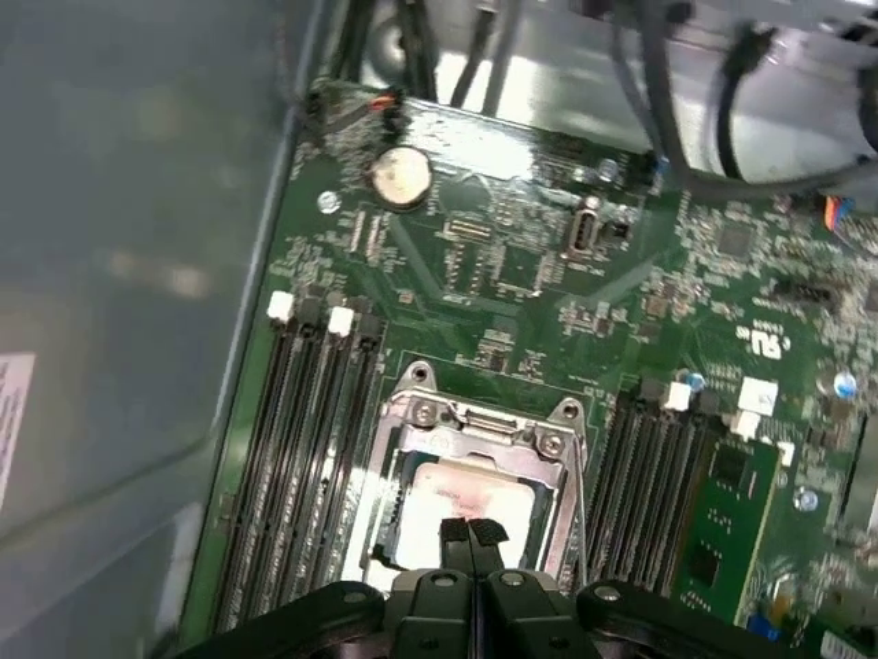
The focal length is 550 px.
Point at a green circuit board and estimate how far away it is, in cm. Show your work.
Location: (531, 305)
Opposite edges: (269, 257), (861, 443)
Size in pixels = √((861 − 269)² + (443 − 257)²) = 621 px
Physical size ≈ 22.7 cm
Depth = focal length × physical size ÷ size in pixels = 550 × 22.7 ÷ 621 = 20.1 cm
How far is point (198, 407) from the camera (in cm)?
17.2
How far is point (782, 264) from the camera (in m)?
0.20
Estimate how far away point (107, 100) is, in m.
0.09
